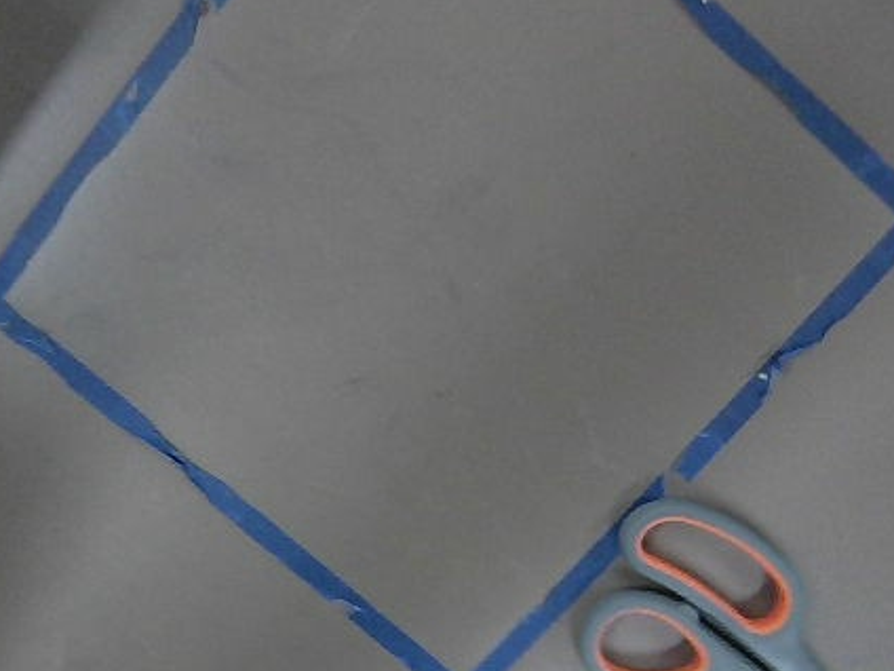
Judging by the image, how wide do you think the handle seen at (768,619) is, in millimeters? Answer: About 34mm.
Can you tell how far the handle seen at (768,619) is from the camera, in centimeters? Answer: About 36.7cm.
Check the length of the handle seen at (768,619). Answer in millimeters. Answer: About 77mm.
